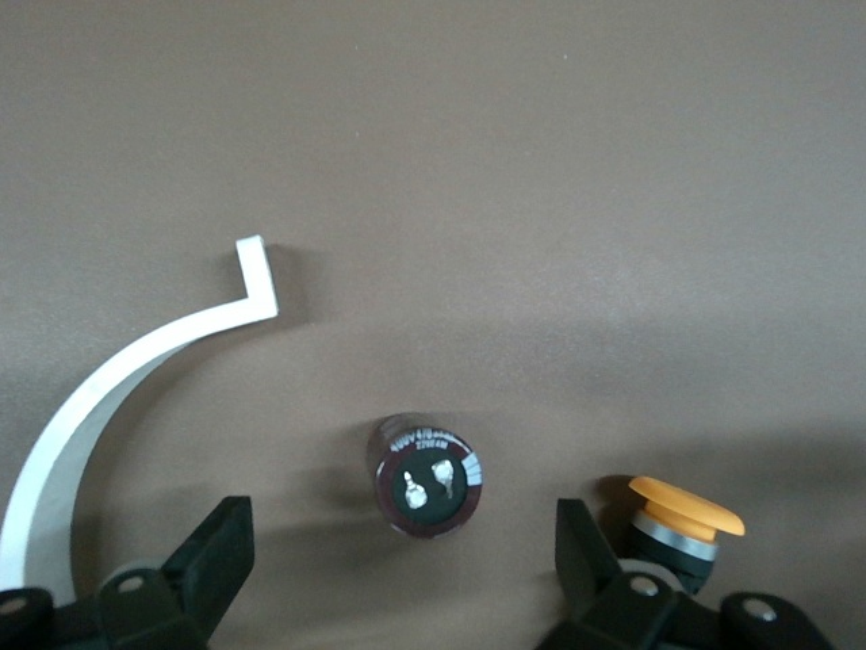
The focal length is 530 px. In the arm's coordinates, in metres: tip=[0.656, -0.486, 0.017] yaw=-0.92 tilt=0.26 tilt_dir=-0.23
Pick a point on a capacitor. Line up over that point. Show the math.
Capacitor: pixel (425, 470)
Going straight down, the gripper lands at: (404, 529)
Gap right in the image ≈ 0.003 m
Gap up in the image ≈ 0.023 m
Image right, in the arm's axes = (cos(yaw), sin(yaw)) = (cos(-0.92), sin(-0.92)) = (0.606, -0.796)
Image up, in the arm's axes = (-sin(yaw), cos(yaw)) = (0.796, 0.606)
Move = gap right × image right + gap up × image up = 0.003 × (0.606, -0.796) + 0.023 × (0.796, 0.606) = (0.020, 0.012) m
New position = tip + move = (0.656, -0.486) + (0.020, 0.012) = (0.676, -0.474) m
Length of the move = √(0.020² + 0.012²) = 0.023 m
Lined up before moving (within 0.02 m)? 0.023 ≥ 0.02, so no
